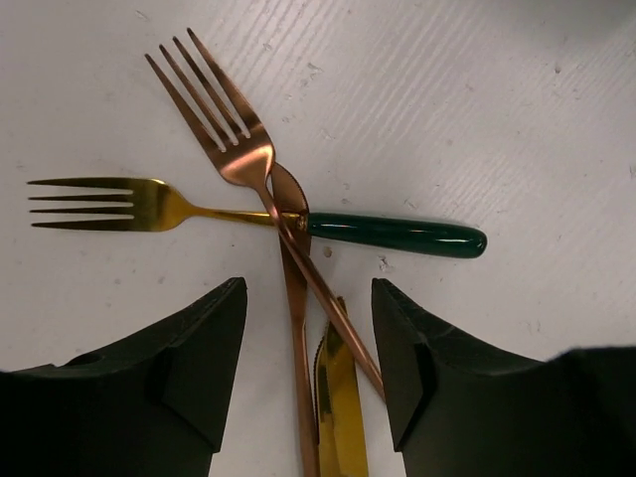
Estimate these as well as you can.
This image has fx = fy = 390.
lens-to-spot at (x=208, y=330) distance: 102 mm.
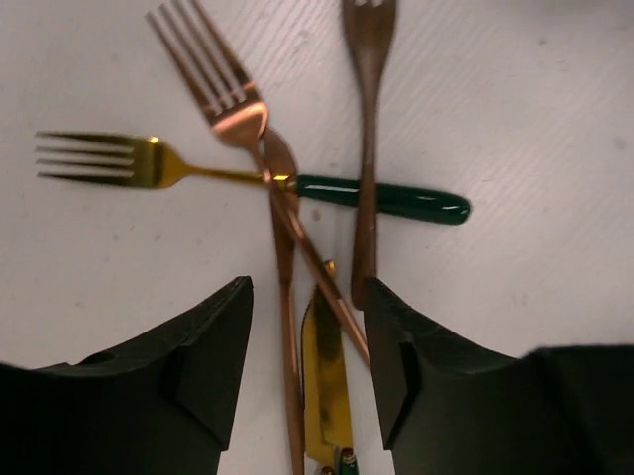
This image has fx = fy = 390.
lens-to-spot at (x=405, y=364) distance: 73 mm.
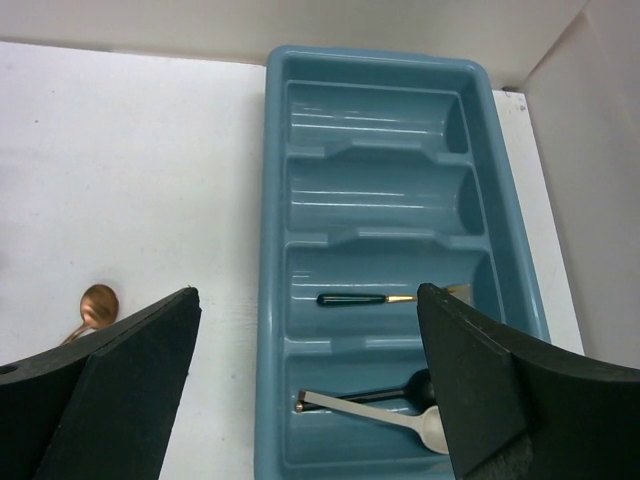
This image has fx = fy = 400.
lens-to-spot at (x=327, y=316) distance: 469 mm.
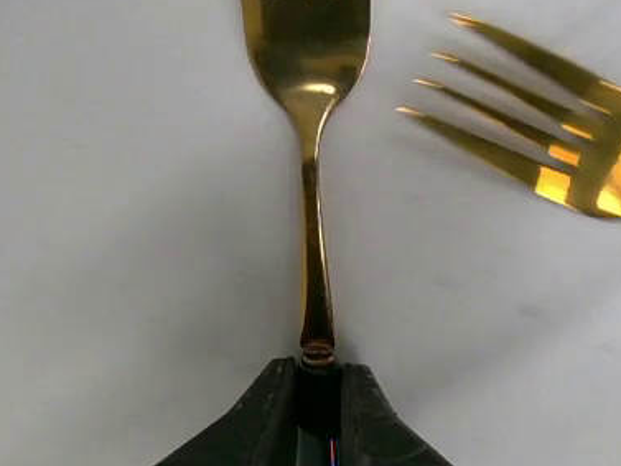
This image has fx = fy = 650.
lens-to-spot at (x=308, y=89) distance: 121 mm.
